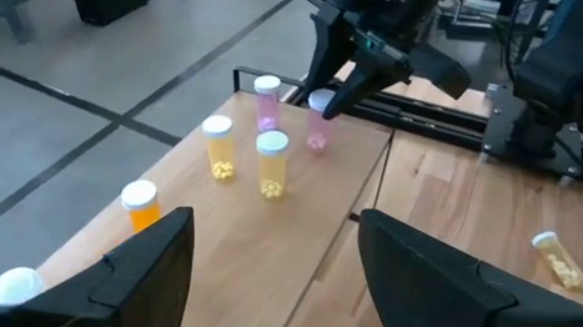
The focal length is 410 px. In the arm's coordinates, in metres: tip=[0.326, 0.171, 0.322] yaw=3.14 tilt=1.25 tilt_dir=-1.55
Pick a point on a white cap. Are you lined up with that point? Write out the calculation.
White cap: pixel (18, 285)
Spot straight below the gripper: below the picture
Gap right in the picture ≈ -0.160 m
Gap up in the picture ≈ 0.072 m
Picture right, in the arm's axes = (cos(yaw), sin(yaw)) = (cos(3.14), sin(3.14)) = (-1.000, 0.002)
Picture up, in the arm's axes = (-sin(yaw), cos(yaw)) = (-0.002, -1.000)
Move = gap right × picture right + gap up × picture up = -0.160 × (-1.000, 0.002) + 0.072 × (-0.002, -1.000) = (0.160, -0.072) m
Target = tip + move = (0.326, 0.171) + (0.160, -0.072) = (0.486, 0.099) m
Distance to move = √(0.160² + (-0.072)²) = 0.175 m
Lined up (within 0.02 m)? 0.175 ≥ 0.02, so no
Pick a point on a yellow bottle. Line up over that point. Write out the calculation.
Yellow bottle: pixel (271, 141)
Spot straight below the gripper: below the picture
Gap right in the picture ≈ 0.003 m
Gap up in the picture ≈ 0.202 m
Picture right, in the arm's axes = (cos(yaw), sin(yaw)) = (cos(3.14), sin(3.14)) = (-1.000, 0.002)
Picture up, in the arm's axes = (-sin(yaw), cos(yaw)) = (-0.002, -1.000)
Move = gap right × picture right + gap up × picture up = 0.003 × (-1.000, 0.002) + 0.202 × (-0.002, -1.000) = (-0.003, -0.202) m
Target = tip + move = (0.326, 0.171) + (-0.003, -0.202) = (0.323, -0.031) m
Distance to move = √((-0.003)² + (-0.202)²) = 0.202 m
Lined up before the move (within 0.02 m)? 0.202 ≥ 0.02, so no
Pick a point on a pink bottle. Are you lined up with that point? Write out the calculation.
Pink bottle: pixel (321, 127)
Spot straight below the gripper: below the picture
Gap right in the picture ≈ 0.057 m
Gap up in the picture ≈ 0.271 m
Picture right, in the arm's axes = (cos(yaw), sin(yaw)) = (cos(3.14), sin(3.14)) = (-1.000, 0.002)
Picture up, in the arm's axes = (-sin(yaw), cos(yaw)) = (-0.002, -1.000)
Move = gap right × picture right + gap up × picture up = 0.057 × (-1.000, 0.002) + 0.271 × (-0.002, -1.000) = (-0.058, -0.271) m
Target = tip + move = (0.326, 0.171) + (-0.058, -0.271) = (0.268, -0.100) m
Distance to move = √((-0.058)² + (-0.271)²) = 0.277 m
Lined up (within 0.02 m)? 0.277 ≥ 0.02, so no
